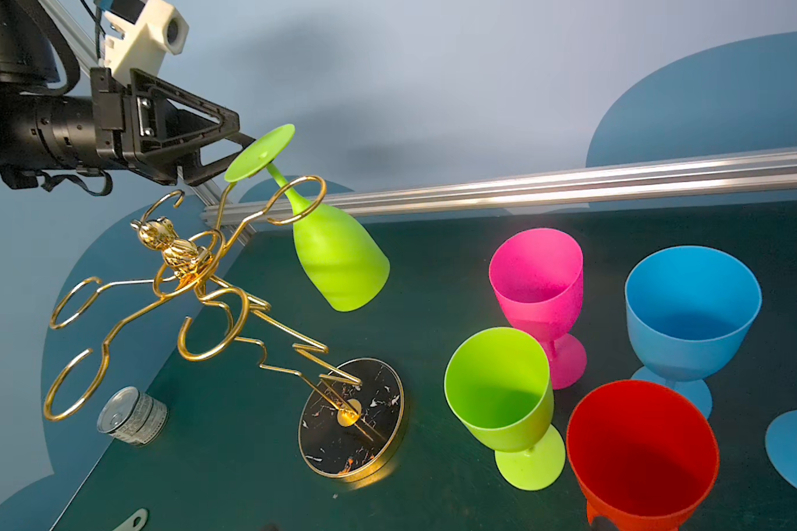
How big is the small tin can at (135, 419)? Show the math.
Physical size ≈ 9.5 cm
Edge pixels: (107, 403), (158, 433)
Size in the image = √((158 − 107)² + (433 − 403)²) = 59 px
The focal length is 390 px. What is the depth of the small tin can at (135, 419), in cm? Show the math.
Depth = focal length × physical size ÷ size in the image = 390 × 9.5 ÷ 59 = 62.8 cm
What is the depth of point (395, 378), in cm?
52.4
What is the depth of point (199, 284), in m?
0.30
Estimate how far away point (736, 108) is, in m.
0.44
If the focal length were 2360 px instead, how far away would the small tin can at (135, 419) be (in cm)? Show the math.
Depth = focal length × physical size ÷ size in the image = 2360 × 9.5 ÷ 59 = 380.0 cm
